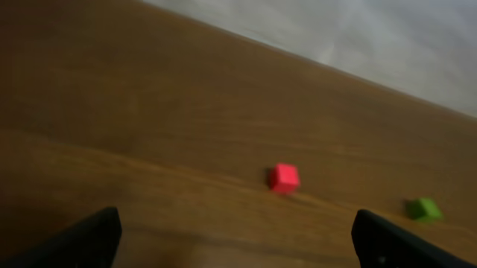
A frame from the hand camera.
**Question:** What's the grasp width for the small red cube at [284, 174] in cm? Answer in JSON.
**Answer:** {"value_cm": 3.5}

**Question:** camera to the green cube at [422, 209] distance pls
Give it in cm. Answer in JSON.
**Answer:** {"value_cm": 34.3}

**Question:** How far into the scene is the small red cube at [284, 174], counting from the camera in cm? Answer in JSON.
**Answer:** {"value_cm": 29.9}

